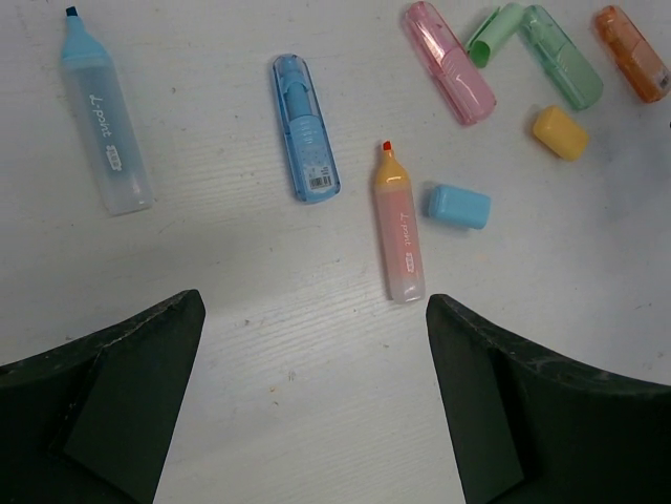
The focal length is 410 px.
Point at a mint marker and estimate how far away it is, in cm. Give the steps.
Location: (94, 89)
Edge pixels: (76, 117), (123, 103)
Apparent size = √((123 − 76)² + (117 − 103)²) = 49 px
Actual size ≈ 2.4 cm
Distance from the camera = focal length × actual size / apparent size = 410 × 2.4 / 49 = 20.1 cm
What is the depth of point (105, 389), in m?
0.089
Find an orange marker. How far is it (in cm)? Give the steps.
Location: (394, 204)
Edge pixels: (386, 142), (409, 302)
Apparent size = √((409 − 386)² + (302 − 142)²) = 162 px
Actual size ≈ 10.3 cm
Distance from the camera = focal length × actual size / apparent size = 410 × 10.3 / 162 = 26.1 cm
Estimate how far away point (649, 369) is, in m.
0.354
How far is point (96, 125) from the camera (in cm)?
20.5
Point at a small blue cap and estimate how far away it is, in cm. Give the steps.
Location: (459, 207)
Edge pixels: (455, 224), (464, 189)
Apparent size = √((464 − 455)² + (224 − 189)²) = 36 px
Actual size ≈ 2.3 cm
Distance from the camera = focal length × actual size / apparent size = 410 × 2.3 / 36 = 26.2 cm
